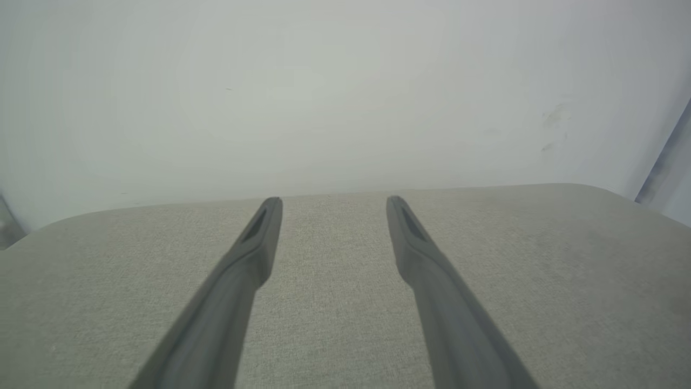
What's the difference between how far the spot at column 289, row 60 is and how far the spot at column 224, row 289 is from the camera in inches?
Around 19.0 inches.
Guess how far the spot at column 61, row 336 is from the lens. In inches, please.
Around 8.5 inches.
What's the camera depth reading for the spot at column 70, row 282 in inches?
Around 10.7 inches.
How much distance separates the camera from the spot at column 310, row 274 in inches?
Around 11.5 inches.
Roughly how far is the spot at column 527, row 325 from the spot at column 129, row 293 in the actual scene in inches?
Around 15.4 inches.
Please determine how far apart the spot at column 310, row 274 and the spot at column 61, row 336 are. In inches, please.
Around 8.9 inches.
What's the depth to the spot at column 527, row 325 in inches?
Around 9.5 inches.
What is the distance between the camera and the spot at column 129, row 293 in inches?
Around 10.3 inches.
